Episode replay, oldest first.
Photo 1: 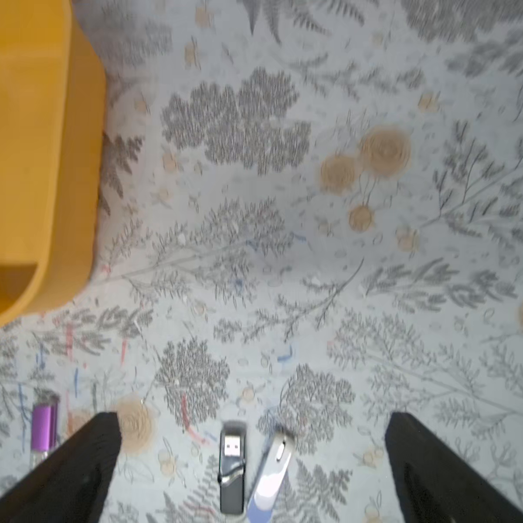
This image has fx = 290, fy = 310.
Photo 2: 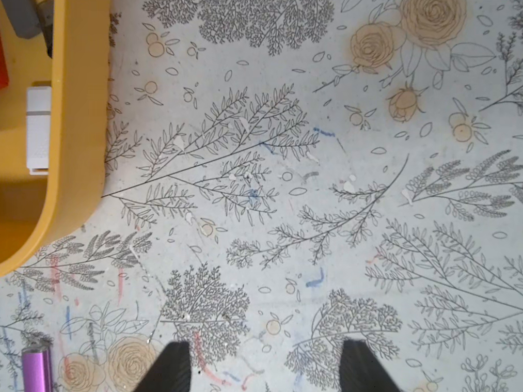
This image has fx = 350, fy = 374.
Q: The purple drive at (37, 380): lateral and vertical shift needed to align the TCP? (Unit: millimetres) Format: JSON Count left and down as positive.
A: {"left_mm": 154, "down_mm": 139}
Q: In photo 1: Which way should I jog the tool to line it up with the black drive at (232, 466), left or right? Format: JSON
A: {"result": "left"}
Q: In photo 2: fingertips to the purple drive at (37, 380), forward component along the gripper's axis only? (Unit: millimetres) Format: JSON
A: {"result_mm": 84}
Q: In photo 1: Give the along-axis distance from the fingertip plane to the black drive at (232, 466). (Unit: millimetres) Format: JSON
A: {"result_mm": 67}
